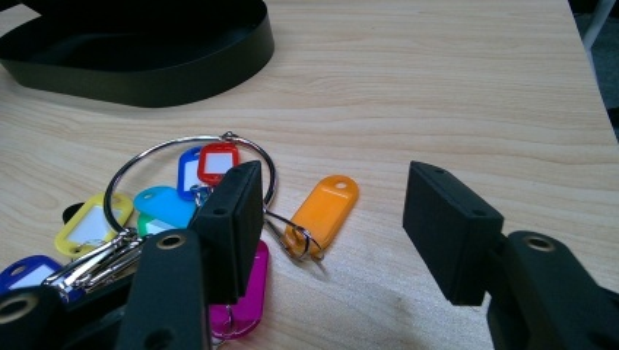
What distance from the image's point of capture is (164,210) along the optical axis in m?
0.157

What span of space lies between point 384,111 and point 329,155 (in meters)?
0.051

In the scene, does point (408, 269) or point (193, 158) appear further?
point (193, 158)

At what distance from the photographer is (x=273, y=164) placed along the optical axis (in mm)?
181

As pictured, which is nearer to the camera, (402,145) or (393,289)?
(393,289)

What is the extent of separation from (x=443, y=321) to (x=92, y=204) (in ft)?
0.552

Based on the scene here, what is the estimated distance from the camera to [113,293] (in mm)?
64

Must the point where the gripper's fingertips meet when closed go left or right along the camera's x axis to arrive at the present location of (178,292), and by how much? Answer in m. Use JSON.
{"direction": "left", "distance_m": 0.031}

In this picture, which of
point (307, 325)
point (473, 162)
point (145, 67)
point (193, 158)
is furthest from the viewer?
point (145, 67)

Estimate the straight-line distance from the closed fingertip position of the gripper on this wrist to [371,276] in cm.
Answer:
4.1

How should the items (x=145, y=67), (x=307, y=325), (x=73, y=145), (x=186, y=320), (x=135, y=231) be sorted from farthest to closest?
(x=145, y=67)
(x=73, y=145)
(x=135, y=231)
(x=307, y=325)
(x=186, y=320)

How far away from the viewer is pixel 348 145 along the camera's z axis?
0.603 feet

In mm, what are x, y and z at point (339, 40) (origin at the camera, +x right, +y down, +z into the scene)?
(27, -120, 283)

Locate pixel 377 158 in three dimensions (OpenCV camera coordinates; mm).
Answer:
(37, -9, 173)

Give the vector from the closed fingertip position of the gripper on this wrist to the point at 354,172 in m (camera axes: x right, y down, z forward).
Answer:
(0.015, -0.008, 0.056)

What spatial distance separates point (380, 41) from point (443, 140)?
0.442 ft

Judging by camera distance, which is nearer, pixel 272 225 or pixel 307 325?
pixel 307 325

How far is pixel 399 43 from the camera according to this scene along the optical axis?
0.870ft

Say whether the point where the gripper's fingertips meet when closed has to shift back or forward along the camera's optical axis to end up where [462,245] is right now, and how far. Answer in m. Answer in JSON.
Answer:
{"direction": "back", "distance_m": 0.040}

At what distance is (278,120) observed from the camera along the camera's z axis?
8.23 inches

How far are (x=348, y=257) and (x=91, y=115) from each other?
0.763 ft

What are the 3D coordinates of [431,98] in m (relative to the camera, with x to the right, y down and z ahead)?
(0.079, -0.049, 0.205)

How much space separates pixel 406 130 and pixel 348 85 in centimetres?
6.4

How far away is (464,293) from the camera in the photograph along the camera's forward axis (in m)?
0.076

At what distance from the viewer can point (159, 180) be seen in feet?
0.603

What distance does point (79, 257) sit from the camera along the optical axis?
131 millimetres

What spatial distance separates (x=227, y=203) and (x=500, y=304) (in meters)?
0.065
